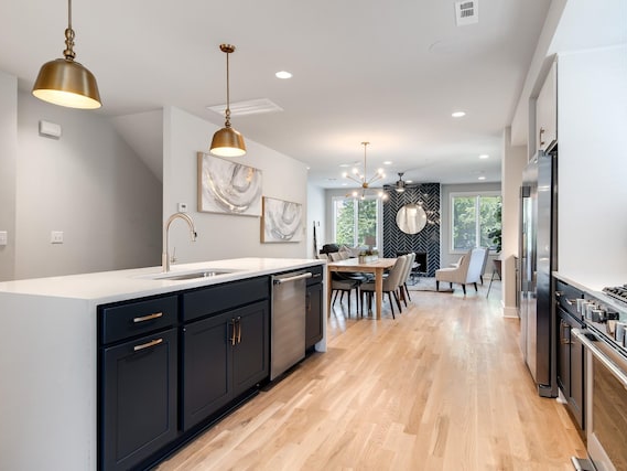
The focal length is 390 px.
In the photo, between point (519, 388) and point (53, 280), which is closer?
point (53, 280)

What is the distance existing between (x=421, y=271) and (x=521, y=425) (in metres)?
8.35

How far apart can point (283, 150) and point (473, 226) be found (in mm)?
6451

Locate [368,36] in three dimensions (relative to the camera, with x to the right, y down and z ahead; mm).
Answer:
(393, -1409, 2764)

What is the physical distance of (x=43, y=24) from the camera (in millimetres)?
2689

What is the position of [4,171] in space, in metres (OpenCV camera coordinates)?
(-2.67, -0.55, 3.50)

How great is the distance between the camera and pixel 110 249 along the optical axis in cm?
484

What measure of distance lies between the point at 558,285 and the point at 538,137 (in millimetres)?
1475

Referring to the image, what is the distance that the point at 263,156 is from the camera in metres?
6.17

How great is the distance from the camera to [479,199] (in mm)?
10457

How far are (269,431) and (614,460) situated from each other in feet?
5.30

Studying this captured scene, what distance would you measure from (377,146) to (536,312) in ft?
13.1

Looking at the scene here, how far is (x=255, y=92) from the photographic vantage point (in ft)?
12.7

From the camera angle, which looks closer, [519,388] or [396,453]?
[396,453]

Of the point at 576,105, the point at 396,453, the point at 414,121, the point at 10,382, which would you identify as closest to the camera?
the point at 10,382

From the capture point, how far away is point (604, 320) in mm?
1438

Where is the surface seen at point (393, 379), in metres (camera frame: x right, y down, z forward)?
(0.62, 1.12, 3.00)

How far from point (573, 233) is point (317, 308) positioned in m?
2.12

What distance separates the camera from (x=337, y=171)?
346 inches

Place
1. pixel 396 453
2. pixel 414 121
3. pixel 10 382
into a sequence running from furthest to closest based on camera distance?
pixel 414 121 > pixel 396 453 > pixel 10 382

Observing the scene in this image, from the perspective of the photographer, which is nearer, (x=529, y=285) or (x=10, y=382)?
(x=10, y=382)

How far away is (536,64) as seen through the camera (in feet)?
9.50

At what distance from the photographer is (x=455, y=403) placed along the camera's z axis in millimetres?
2582
